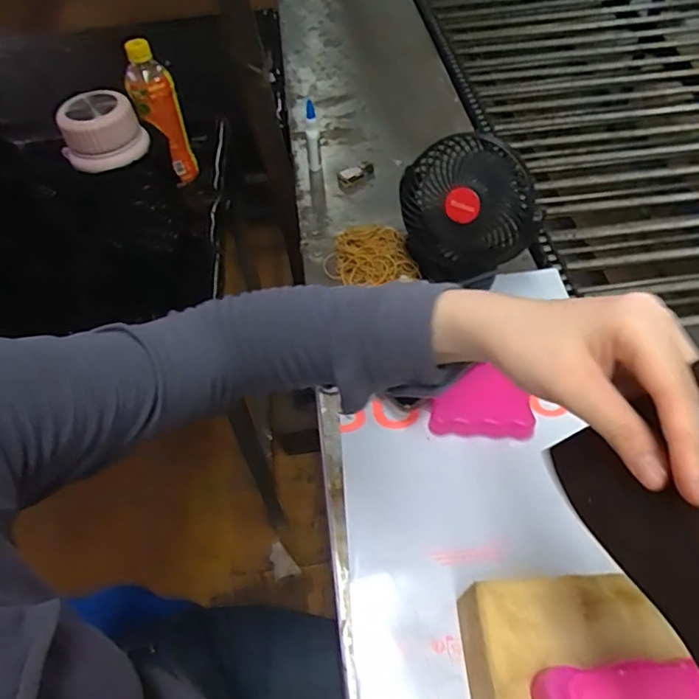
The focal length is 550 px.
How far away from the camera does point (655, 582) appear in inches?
9.26

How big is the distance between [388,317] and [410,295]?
0.78 inches

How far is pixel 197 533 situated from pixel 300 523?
251 mm

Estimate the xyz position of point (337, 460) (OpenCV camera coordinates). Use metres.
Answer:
(-0.012, 0.112, 0.557)

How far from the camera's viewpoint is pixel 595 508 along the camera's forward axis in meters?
0.275

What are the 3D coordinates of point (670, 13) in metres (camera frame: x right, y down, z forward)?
(0.677, -0.709, 1.160)

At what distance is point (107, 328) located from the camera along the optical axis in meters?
0.353

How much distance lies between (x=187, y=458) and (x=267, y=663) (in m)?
0.839

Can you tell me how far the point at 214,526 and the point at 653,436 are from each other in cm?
122.7

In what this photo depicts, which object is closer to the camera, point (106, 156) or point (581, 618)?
point (581, 618)

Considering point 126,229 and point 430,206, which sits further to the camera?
point 126,229

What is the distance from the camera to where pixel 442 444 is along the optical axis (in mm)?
571

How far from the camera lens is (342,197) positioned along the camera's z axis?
820mm

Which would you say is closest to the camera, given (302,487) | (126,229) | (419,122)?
(126,229)

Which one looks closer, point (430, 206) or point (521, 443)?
point (521, 443)

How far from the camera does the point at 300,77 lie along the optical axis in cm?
99.3

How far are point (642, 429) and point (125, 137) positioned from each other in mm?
606

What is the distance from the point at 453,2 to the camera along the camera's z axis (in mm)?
1200

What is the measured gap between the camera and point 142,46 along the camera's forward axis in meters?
0.727

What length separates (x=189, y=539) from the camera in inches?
51.27

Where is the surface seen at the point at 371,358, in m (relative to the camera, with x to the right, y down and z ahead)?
(0.014, 0.006, 0.356)

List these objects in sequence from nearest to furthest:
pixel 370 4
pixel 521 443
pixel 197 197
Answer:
pixel 521 443, pixel 197 197, pixel 370 4

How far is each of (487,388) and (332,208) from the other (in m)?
0.383
